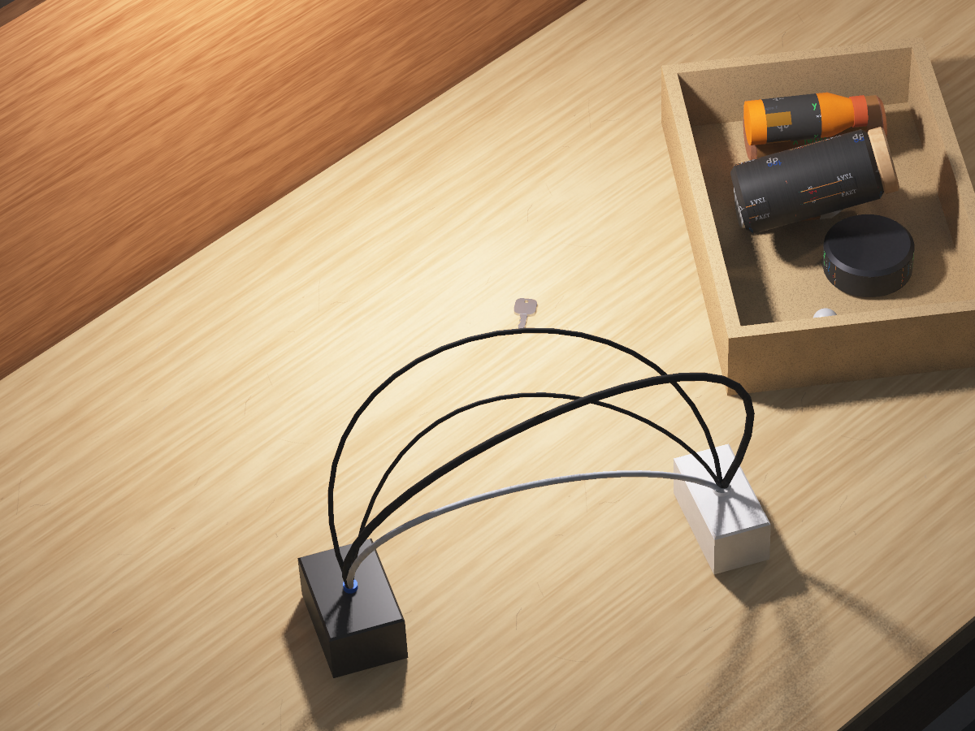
Depth to the jar at 814,179, please. Measure in m.
3.04
Tell me the distance from the viewpoint to the spot at 834,327. Measure in m.
2.96
What is the distance between the camera and the key at 525,309 (m)?
3.09
